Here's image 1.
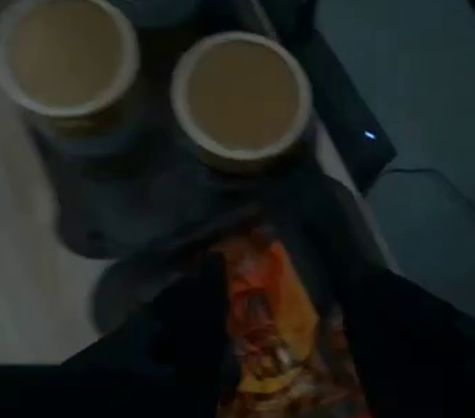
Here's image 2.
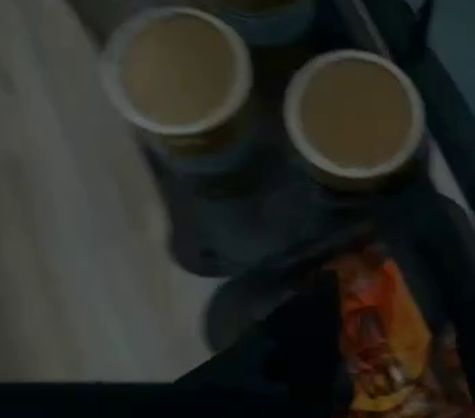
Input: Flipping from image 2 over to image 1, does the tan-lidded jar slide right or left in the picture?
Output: Left.
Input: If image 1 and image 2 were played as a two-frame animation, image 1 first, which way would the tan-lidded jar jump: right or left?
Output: Right.
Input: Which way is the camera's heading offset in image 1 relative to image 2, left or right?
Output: Right.
